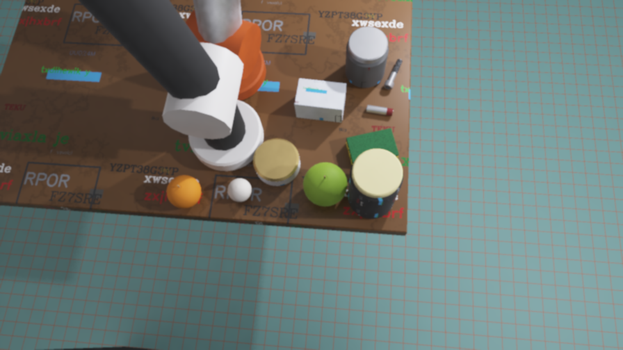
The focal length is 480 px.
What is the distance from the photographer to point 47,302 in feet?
5.805

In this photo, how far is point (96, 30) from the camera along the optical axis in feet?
3.360

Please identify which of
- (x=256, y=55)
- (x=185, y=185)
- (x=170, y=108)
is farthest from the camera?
(x=256, y=55)

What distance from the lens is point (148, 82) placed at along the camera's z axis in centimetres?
97.7

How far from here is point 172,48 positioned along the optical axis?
599 millimetres

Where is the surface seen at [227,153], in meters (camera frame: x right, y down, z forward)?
(-0.154, -0.039, 0.880)

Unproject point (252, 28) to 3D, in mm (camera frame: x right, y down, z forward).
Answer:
(-104, -259, 843)

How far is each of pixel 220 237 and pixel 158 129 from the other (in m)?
0.939

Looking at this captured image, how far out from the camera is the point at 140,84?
976mm

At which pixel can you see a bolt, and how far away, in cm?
[393,75], 94.0 cm

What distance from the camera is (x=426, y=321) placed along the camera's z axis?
1688 millimetres

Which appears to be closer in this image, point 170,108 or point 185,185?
point 170,108

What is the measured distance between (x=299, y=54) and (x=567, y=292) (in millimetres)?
1353

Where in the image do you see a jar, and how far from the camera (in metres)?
(366, 57), 0.856 metres

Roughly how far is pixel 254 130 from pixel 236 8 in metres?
0.218

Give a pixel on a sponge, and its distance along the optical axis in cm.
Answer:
(371, 142), 88.6 cm

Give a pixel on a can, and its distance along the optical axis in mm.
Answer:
(277,162), 870 mm

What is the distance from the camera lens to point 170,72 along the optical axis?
0.630m

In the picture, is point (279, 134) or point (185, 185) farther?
point (279, 134)

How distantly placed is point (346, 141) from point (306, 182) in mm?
127

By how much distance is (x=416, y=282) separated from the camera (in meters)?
1.733
